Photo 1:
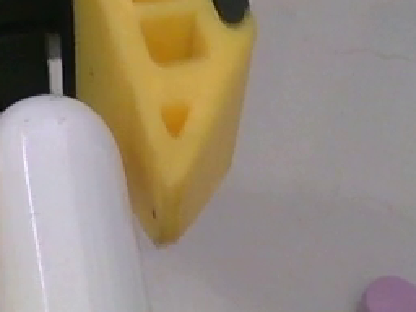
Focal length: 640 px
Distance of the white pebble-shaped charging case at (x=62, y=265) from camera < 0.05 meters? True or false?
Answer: False
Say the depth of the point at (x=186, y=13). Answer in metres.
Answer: 0.110 meters
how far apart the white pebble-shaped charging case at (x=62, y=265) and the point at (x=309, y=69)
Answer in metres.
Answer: 0.573 meters
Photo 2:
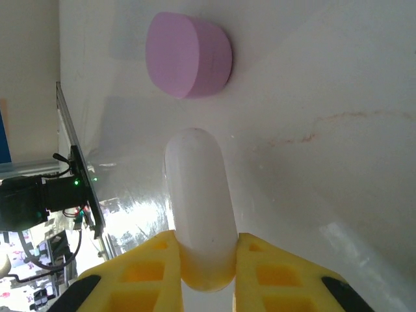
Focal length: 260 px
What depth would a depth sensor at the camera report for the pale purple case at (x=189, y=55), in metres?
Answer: 0.117 meters
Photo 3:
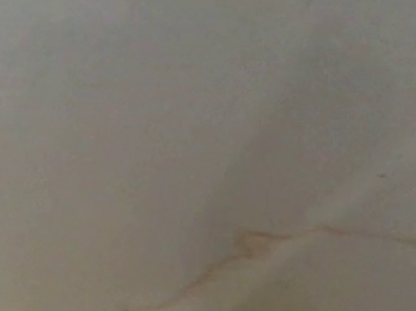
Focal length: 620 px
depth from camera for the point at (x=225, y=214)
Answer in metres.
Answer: 0.078 meters
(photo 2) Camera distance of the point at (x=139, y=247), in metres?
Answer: 0.078 meters
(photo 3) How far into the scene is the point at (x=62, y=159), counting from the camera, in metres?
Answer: 0.075 meters
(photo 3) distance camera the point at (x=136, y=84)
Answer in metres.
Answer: 0.071 meters
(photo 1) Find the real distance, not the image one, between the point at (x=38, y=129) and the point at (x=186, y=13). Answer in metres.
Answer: 0.036 meters
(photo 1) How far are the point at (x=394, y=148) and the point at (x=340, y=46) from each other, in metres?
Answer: 0.136 meters
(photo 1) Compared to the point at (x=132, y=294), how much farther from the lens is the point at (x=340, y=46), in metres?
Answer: 0.580 meters
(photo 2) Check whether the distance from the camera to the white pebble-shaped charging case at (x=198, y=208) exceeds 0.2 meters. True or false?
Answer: False
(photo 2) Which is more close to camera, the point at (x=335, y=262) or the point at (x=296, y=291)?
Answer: The point at (x=296, y=291)
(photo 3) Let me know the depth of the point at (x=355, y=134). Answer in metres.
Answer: 0.074 meters
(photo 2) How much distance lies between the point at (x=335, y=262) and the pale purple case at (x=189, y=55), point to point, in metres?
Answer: 0.107 meters
